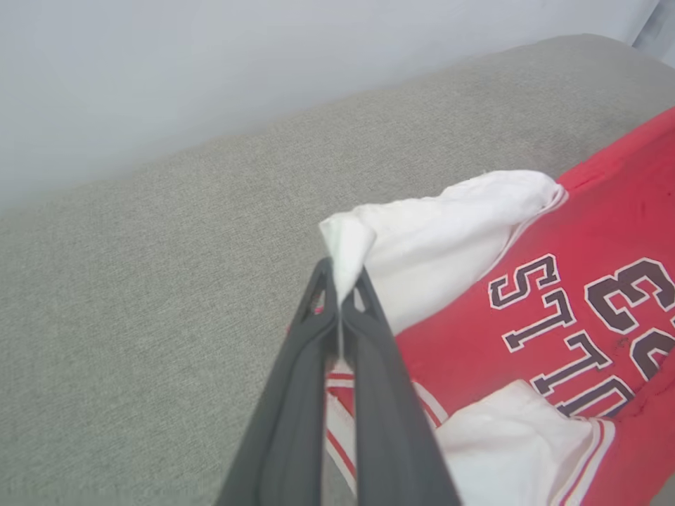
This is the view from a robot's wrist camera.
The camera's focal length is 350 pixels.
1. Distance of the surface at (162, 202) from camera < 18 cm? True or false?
False.
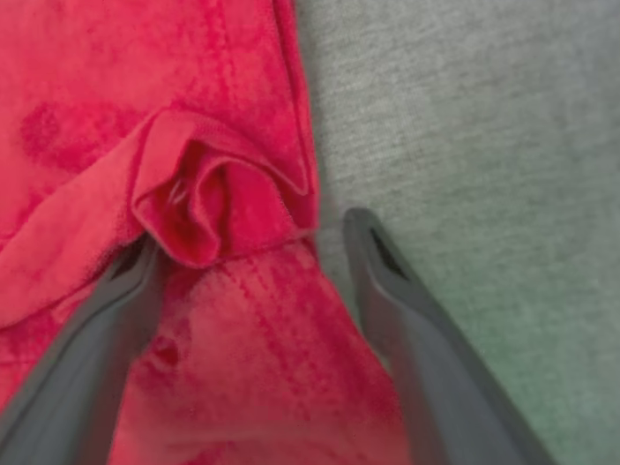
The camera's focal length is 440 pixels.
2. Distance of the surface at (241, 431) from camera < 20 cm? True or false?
True.
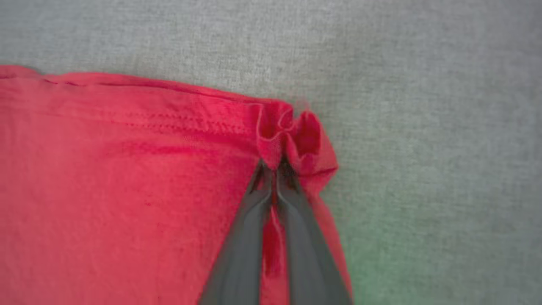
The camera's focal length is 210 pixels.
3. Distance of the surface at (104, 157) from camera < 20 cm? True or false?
True.
